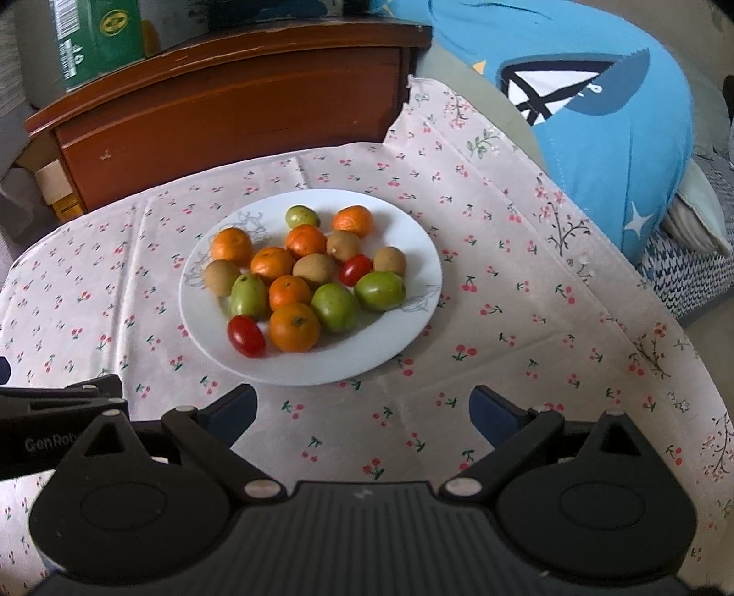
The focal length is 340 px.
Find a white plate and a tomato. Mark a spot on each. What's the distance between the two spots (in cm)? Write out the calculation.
White plate: pixel (383, 336), depth ≈ 21.8 cm
Tomato: pixel (246, 336), depth ≈ 19.8 cm
Offset in the image plane ≈ 8.4 cm
Depth offset = 21.8 - 19.8 = 2.0 cm
Straight-line distance = √(offset in the image plane² + depth offset²) = √(8.4² + 2.0²) = 8.6 cm
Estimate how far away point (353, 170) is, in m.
0.36
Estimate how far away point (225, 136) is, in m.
0.34
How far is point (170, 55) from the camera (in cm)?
22.9
